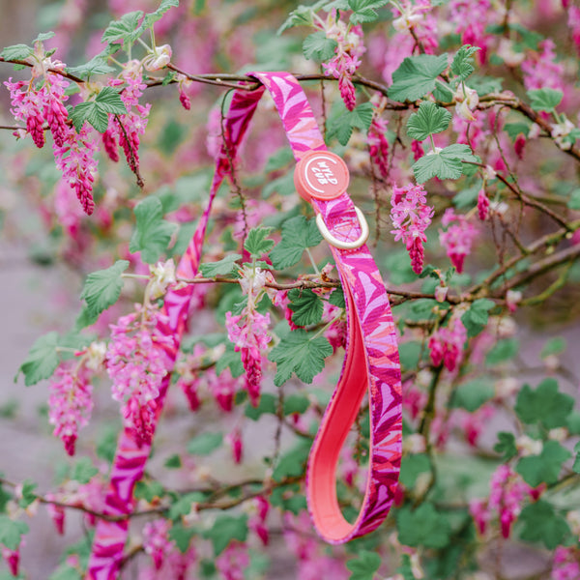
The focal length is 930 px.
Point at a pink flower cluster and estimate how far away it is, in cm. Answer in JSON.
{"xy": [60, 129], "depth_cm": 67.7}
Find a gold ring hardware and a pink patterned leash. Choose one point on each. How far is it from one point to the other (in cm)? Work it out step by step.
Gold ring hardware: at (339, 242), depth ≈ 68.4 cm
Pink patterned leash: at (358, 351), depth ≈ 71.7 cm
Offset across the image ≈ 8.4 cm
Depth offset = 71.7 − 68.4 = 3.3 cm
Distance = √(offset across the image² + depth offset²) = √(8.4² + 3.3²) = 9.0 cm
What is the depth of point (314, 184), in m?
0.701
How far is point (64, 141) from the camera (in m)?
0.691
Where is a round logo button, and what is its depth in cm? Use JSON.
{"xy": [321, 176], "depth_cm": 70.7}
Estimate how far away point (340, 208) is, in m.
0.700
